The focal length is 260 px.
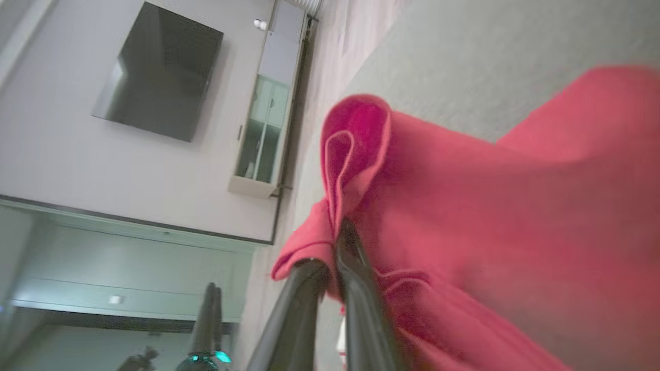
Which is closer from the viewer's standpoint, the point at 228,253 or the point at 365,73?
the point at 365,73

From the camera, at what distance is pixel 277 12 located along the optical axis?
104.79 inches

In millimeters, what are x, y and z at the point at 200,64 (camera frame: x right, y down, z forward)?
(-1207, -1121, 2454)

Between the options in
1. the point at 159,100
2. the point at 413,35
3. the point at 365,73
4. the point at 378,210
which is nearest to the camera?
the point at 378,210

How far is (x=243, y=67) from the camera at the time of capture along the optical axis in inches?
107.83

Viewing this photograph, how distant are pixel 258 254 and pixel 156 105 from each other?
5.516 feet

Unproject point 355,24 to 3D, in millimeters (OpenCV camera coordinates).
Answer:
(159, -1011, 1686)

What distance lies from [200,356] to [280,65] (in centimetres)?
260.2

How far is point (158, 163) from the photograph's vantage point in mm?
2139

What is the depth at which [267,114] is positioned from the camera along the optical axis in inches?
90.59

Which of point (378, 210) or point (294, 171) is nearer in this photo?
point (378, 210)

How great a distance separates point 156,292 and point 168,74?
221.3 cm

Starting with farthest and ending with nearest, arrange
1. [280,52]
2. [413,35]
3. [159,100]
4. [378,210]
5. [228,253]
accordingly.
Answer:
[228,253], [280,52], [159,100], [413,35], [378,210]

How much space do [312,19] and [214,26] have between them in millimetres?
1059

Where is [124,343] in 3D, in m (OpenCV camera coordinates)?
(-2.357, 1.803, 2.710)

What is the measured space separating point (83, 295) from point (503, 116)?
3.611 m

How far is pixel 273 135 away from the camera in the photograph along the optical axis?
7.620 feet

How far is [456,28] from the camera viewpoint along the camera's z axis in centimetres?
21.2

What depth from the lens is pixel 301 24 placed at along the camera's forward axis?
9.053 ft

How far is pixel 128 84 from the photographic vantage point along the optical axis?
214.9cm

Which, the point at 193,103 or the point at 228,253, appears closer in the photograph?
the point at 193,103

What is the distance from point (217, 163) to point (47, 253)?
1975 millimetres

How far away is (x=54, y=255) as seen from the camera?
2.387 m
